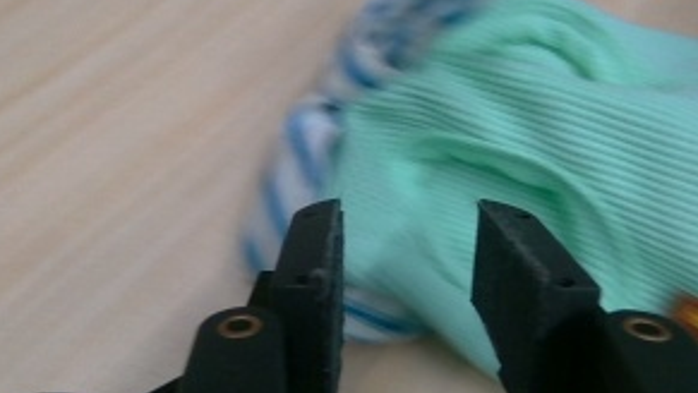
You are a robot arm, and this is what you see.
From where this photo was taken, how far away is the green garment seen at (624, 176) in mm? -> 151 mm
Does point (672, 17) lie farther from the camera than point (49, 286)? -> yes
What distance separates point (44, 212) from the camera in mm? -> 158 mm
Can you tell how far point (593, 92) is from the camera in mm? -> 155 mm
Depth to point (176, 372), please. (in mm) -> 140 mm
